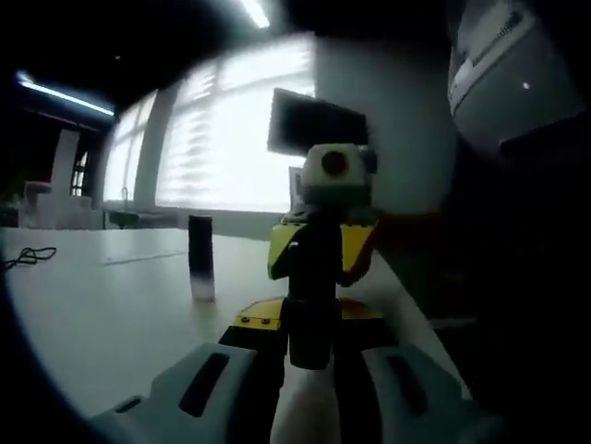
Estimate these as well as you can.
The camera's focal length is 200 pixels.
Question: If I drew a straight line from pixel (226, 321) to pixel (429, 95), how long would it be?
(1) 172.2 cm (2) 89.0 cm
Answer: 1

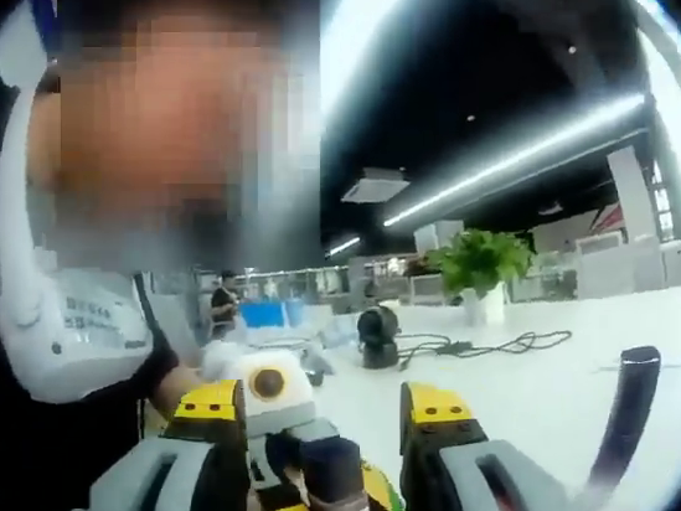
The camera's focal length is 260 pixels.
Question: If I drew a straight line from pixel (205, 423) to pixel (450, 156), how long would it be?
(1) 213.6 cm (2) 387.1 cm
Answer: 2

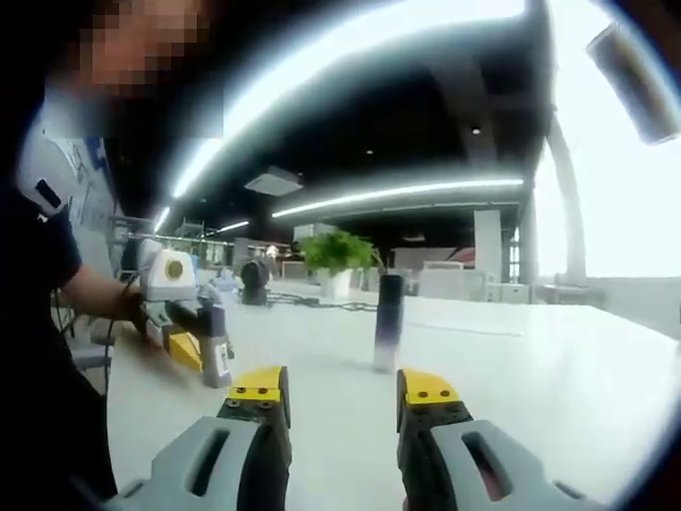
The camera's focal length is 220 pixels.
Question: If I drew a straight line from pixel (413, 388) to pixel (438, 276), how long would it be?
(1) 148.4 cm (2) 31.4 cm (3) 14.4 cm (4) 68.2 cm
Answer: 1

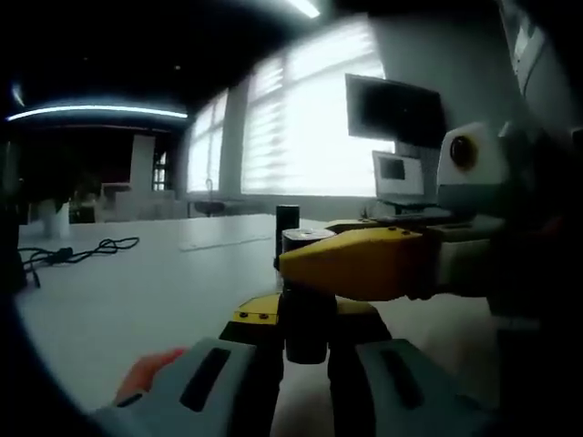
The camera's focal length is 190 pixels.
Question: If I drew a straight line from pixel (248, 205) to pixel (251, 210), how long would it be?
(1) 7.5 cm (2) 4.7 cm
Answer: 1

